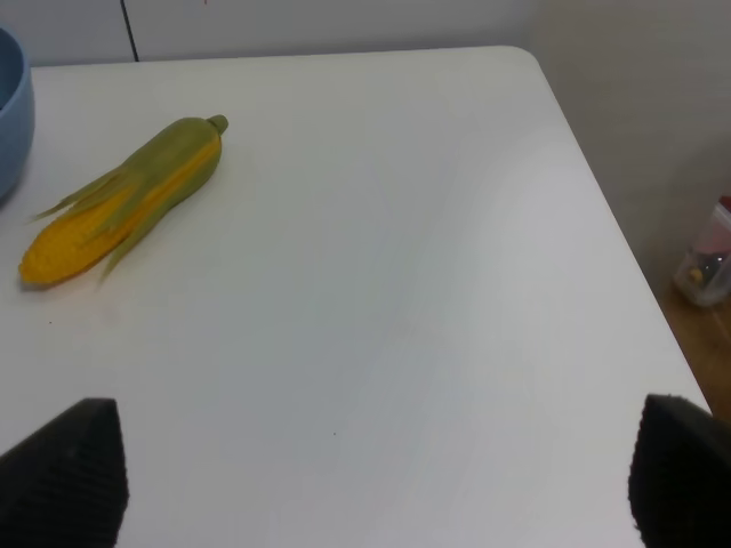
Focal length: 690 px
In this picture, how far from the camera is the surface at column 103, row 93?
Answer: 63.3 cm
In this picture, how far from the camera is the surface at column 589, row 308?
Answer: 48.1 cm
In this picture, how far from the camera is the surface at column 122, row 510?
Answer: 11.9 cm
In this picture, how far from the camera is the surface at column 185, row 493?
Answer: 39.0 cm
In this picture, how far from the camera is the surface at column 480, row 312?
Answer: 47.8 cm
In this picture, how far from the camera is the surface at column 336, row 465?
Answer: 40.2 cm
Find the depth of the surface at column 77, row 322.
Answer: 46.6 cm
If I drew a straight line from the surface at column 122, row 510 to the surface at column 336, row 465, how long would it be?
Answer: 29.2 cm
